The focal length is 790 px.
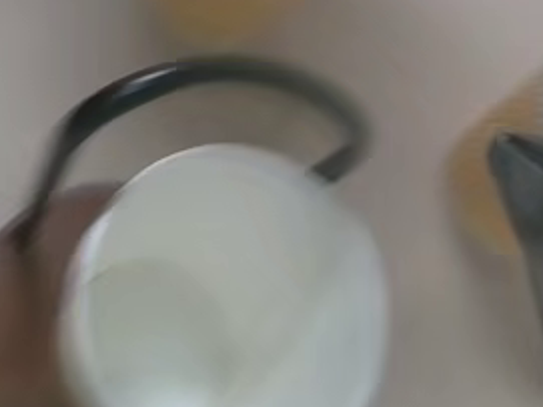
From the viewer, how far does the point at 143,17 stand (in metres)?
0.294

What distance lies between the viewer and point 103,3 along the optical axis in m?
0.291

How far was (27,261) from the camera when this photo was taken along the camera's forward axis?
0.793 feet

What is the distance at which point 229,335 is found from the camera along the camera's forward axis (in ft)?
0.843

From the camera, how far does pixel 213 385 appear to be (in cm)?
25.1
